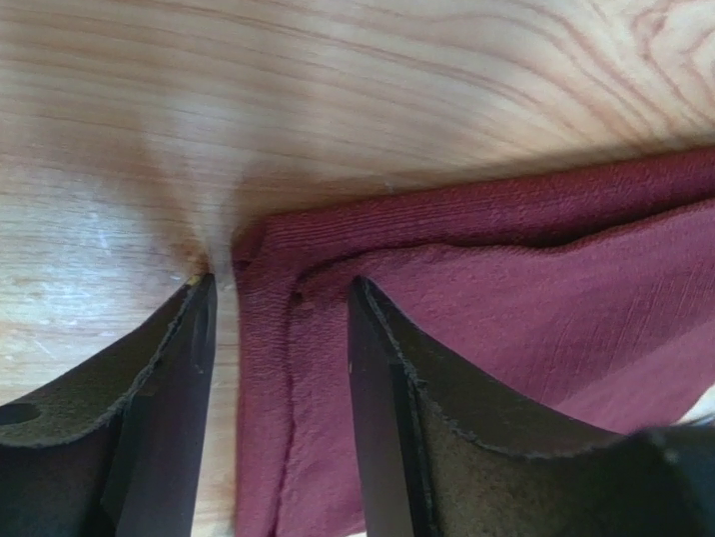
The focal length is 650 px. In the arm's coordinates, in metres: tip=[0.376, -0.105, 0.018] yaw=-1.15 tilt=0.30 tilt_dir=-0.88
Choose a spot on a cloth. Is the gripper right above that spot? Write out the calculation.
Cloth: at (606, 276)
Going straight down, the gripper lands at: (276, 277)
Gap right in the image ~ 0.098 m
Gap up in the image ~ -0.028 m
Image right, in the arm's axes = (cos(yaw), sin(yaw)) = (cos(-1.15), sin(-1.15)) = (0.408, -0.913)
Image up, in the arm's axes = (-sin(yaw), cos(yaw)) = (0.913, 0.408)
Move = gap right * image right + gap up * image up = 0.098 * (0.408, -0.913) + (-0.028) * (0.913, 0.408) = (0.014, -0.101) m
New position = tip + move = (0.376, -0.105) + (0.014, -0.101) = (0.390, -0.206) m
Distance to move = sqrt(0.014**2 + (-0.101)**2) = 0.102 m
Lined up (within 0.02 m)? 0.102 >= 0.02, so no
